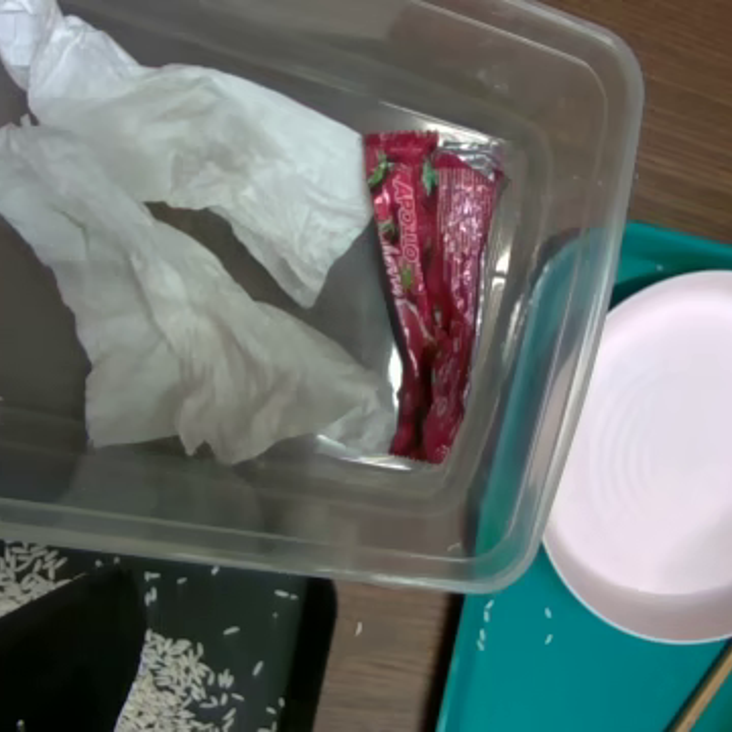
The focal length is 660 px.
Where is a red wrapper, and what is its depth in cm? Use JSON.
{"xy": [399, 151], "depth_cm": 26.4}
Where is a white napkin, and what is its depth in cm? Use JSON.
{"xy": [204, 141], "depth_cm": 24.5}
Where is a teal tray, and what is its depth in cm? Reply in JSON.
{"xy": [596, 680], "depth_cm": 34.4}
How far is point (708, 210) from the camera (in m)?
0.334
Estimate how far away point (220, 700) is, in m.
0.301
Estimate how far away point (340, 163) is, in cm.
26.7
